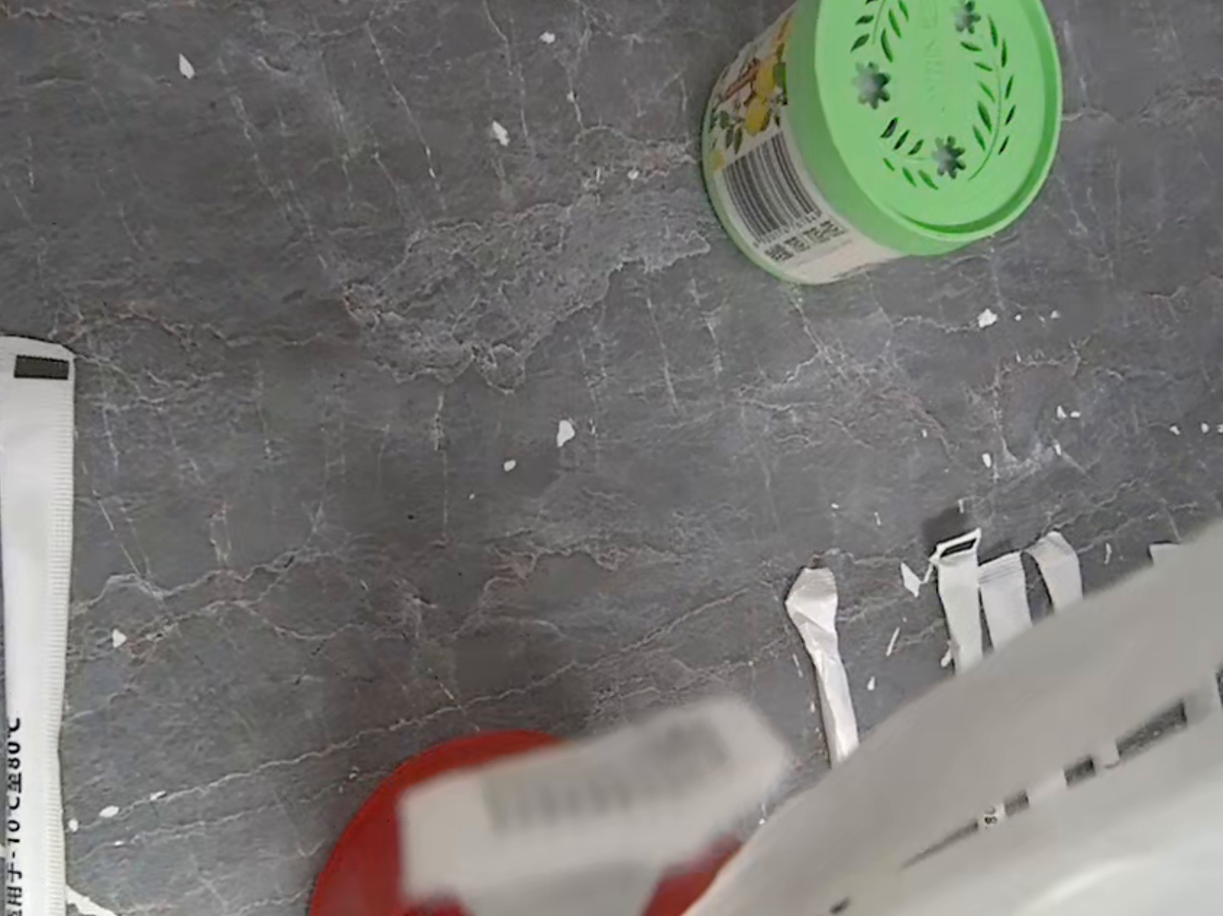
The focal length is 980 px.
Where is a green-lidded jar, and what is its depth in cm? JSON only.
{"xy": [885, 116], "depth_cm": 21.1}
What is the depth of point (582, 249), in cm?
24.2
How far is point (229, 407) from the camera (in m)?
0.215
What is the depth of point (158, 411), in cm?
21.0
